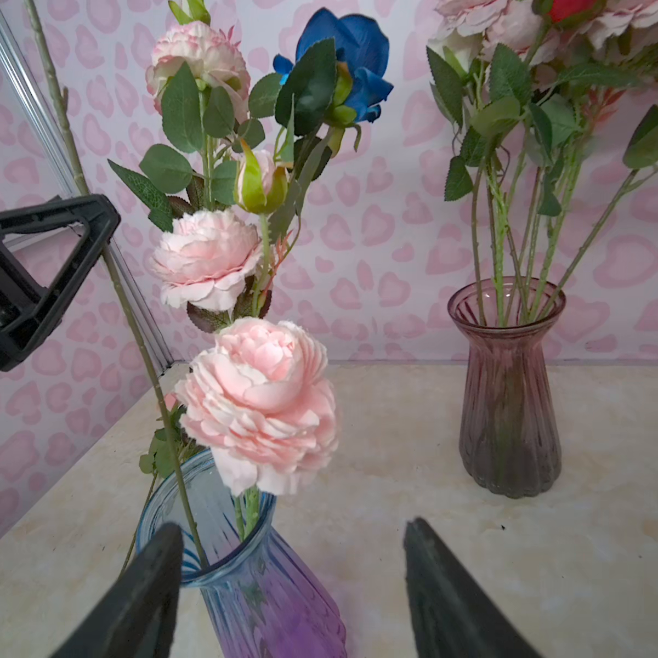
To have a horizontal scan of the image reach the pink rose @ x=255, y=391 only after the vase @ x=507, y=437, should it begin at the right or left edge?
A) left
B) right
B) right
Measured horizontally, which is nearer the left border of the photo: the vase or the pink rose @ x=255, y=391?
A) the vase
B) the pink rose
B) the pink rose
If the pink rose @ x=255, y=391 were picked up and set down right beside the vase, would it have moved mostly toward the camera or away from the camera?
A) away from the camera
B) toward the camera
A) away from the camera
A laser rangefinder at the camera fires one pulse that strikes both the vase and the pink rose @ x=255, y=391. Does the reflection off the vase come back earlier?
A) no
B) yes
A) no
